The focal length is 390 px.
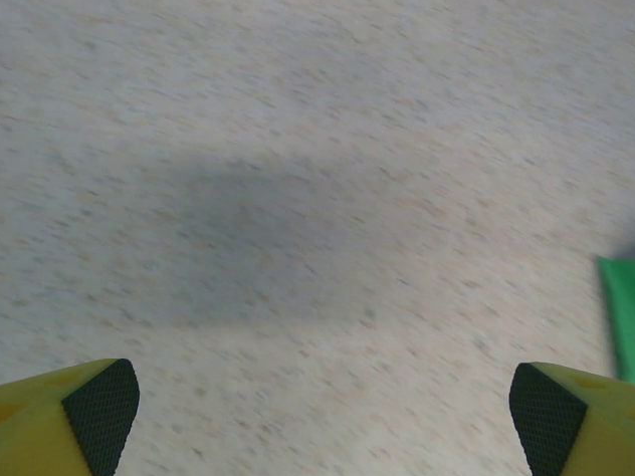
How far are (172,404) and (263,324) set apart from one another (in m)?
0.057

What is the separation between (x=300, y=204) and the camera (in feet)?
0.742

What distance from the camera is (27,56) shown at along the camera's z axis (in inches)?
9.18

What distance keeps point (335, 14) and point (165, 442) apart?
279 mm

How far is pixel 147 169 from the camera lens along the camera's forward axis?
0.727ft

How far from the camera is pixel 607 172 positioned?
0.258 metres

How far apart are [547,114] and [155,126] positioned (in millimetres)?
257

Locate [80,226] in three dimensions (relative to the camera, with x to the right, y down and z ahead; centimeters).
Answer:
(-12.7, -0.6, 20.8)

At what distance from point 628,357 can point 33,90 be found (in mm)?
375

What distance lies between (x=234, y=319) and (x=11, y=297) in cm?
11.1

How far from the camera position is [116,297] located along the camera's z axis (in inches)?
7.86

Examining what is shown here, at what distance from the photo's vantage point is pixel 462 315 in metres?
0.218

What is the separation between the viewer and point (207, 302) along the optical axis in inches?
8.04

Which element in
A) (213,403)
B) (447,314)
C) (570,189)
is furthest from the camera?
(570,189)

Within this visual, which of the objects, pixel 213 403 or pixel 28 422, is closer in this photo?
pixel 28 422

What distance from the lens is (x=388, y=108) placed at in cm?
25.2

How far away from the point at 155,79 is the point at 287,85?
81 mm

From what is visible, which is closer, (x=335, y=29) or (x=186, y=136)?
(x=186, y=136)

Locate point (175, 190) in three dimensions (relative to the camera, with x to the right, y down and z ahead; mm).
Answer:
(-80, -27, 220)

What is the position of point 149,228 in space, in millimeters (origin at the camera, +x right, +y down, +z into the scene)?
(-91, -5, 212)

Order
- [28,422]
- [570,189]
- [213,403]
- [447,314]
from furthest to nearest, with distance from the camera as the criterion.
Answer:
[570,189]
[447,314]
[213,403]
[28,422]

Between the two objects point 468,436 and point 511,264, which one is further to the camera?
point 511,264

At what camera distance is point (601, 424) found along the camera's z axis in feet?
0.210
